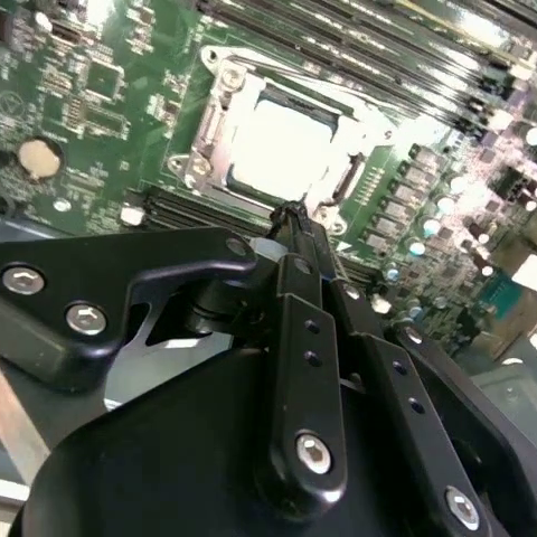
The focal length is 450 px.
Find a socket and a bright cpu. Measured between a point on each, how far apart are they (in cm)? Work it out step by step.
Socket: pixel (206, 134), depth ~ 22.1 cm
Bright cpu: pixel (281, 151), depth ~ 22.3 cm
Gap across the image ~ 3.8 cm
Depth gap = 22.3 - 22.1 = 0.2 cm
Straight-line distance = sqrt(gap across the image**2 + depth gap**2) = sqrt(3.8**2 + 0.2**2) = 3.8 cm
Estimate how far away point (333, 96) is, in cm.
21.6
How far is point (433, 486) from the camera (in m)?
0.068
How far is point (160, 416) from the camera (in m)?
0.068
